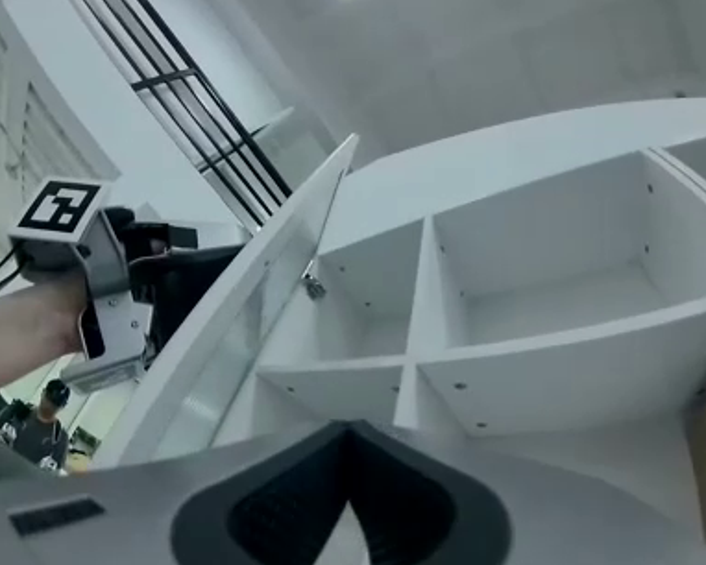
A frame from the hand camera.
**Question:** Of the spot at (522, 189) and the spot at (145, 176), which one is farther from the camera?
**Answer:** The spot at (145, 176) is the more distant one.

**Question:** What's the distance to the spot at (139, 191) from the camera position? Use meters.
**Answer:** About 1.31 meters from the camera.

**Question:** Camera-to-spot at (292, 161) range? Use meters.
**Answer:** Its depth is about 3.96 meters.

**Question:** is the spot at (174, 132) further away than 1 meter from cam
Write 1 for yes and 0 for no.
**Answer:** 1

